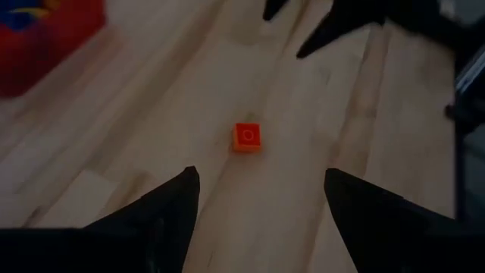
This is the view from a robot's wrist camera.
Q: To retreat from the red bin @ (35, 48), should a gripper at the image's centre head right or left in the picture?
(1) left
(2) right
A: (2) right
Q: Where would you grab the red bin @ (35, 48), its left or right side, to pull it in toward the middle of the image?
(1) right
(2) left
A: (1) right
